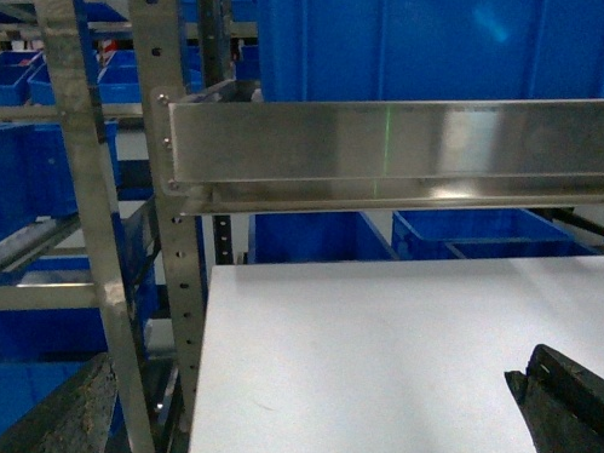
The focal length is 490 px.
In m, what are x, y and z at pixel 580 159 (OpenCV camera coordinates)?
(0.259, -0.062, 0.471)

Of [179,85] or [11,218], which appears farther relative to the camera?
[11,218]

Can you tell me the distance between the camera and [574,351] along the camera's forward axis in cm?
42.7

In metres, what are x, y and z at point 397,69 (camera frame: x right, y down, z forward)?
(0.083, -0.136, 0.440)

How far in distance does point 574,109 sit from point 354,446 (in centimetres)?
35.0

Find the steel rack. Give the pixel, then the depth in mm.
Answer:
(107, 262), 605 mm

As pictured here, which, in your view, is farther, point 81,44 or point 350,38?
point 81,44

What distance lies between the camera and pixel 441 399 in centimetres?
37.4

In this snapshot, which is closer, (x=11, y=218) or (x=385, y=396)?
(x=385, y=396)

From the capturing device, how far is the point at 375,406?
0.36 m

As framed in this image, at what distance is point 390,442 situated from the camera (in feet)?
1.10

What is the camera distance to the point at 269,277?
516mm

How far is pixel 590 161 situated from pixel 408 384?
27.6 cm

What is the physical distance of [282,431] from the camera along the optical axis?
341mm

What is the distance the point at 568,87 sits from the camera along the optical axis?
0.46 m

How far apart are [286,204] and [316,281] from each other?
0.09 meters

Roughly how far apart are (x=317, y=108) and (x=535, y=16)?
7.93 inches

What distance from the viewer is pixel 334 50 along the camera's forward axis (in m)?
0.43
